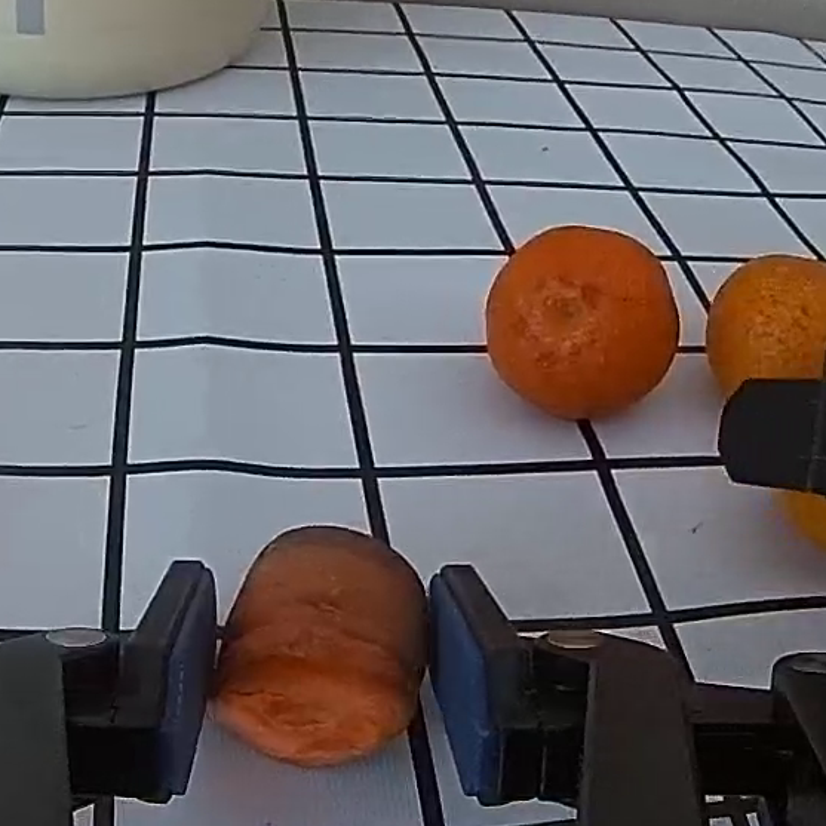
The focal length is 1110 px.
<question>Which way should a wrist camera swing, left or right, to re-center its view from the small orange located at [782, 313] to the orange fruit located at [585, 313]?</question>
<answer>left</answer>
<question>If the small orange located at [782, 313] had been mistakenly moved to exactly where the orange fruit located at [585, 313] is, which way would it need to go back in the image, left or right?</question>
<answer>right</answer>
